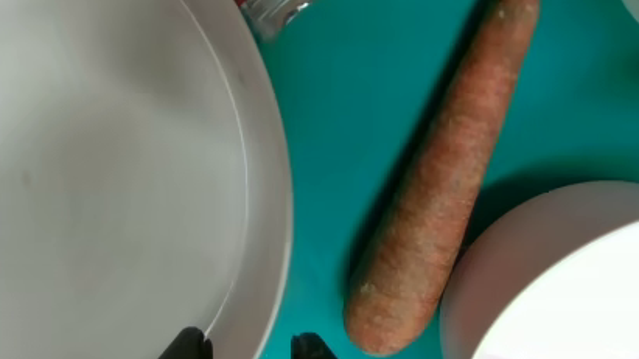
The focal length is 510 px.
**Please report the distance between the lens and the smaller plate at (608, 330). Measure in millimetres.**
213 mm

**Give me the range from the camera to the carrot at (445, 207). Measure in millimetres.**
158 mm

**What's the distance from my viewpoint to the teal tray at (375, 98)? Measure in millimetres.**
166 mm

